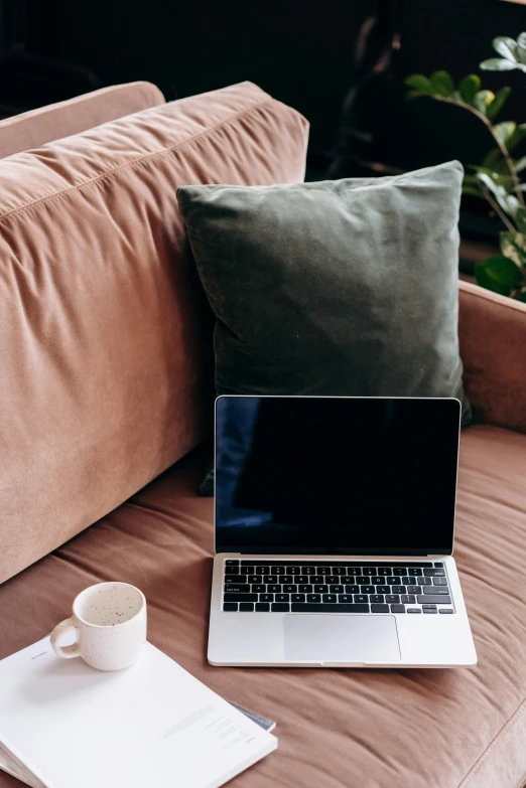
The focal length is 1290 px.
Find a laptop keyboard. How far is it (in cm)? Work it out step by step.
Position in the image: (336, 587)
Opposite edges: (225, 587), (448, 589)
Size in the image = sqrt((448 - 225)^2 + (589 - 587)^2) = 223 px
Physical size: about 27.1 cm
Depth = focal length * physical size / size in the image = 1290 * 27.1 / 223 = 156.8 cm
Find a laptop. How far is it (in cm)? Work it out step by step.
Position in the image: (337, 533)
Opposite edges: (320, 397), (353, 666)
Size in the image = sqrt((353 - 320)^2 + (666 - 397)^2) = 271 px
Physical size: about 33.5 cm
Depth = focal length * physical size / size in the image = 1290 * 33.5 / 271 = 159.5 cm
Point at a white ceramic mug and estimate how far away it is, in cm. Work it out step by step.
Position in the image: (104, 627)
Opposite edges: (60, 656), (144, 599)
Size in the image = sqrt((144 - 60)^2 + (656 - 599)^2) = 102 px
Physical size: about 11.2 cm
Depth = focal length * physical size / size in the image = 1290 * 11.2 / 102 = 141.6 cm
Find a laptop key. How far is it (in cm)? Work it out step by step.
Position in the image: (329, 608)
Opposite edges: (291, 608), (368, 609)
Size in the image = sqrt((368 - 291)^2 + (609 - 608)^2) = 77 px
Physical size: about 9.1 cm
Depth = focal length * physical size / size in the image = 1290 * 9.1 / 77 = 152.5 cm
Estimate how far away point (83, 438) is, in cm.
159.6
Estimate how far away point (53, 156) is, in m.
1.625
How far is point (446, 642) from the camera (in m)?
1.504
